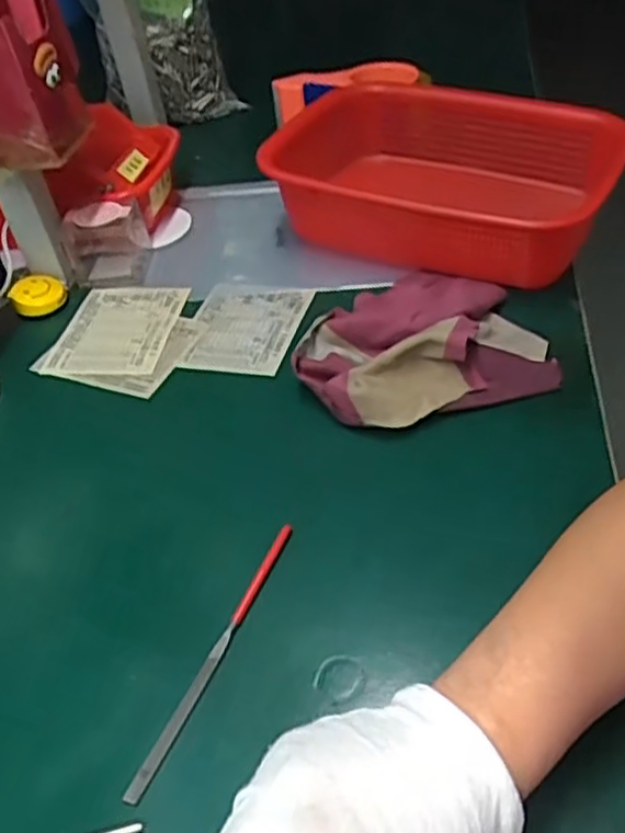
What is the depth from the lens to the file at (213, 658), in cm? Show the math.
Opposite edges: (291, 527), (127, 805)
Real size parallel to the image plane ≈ 16.7 cm
Size in pixels = sqrt((291 - 127)^2 + (805 - 527)^2) = 323 px
Focal length ≈ 750 px
Depth = focal length * real size / size in pixels = 750 * 16.7 / 323 = 38.8 cm
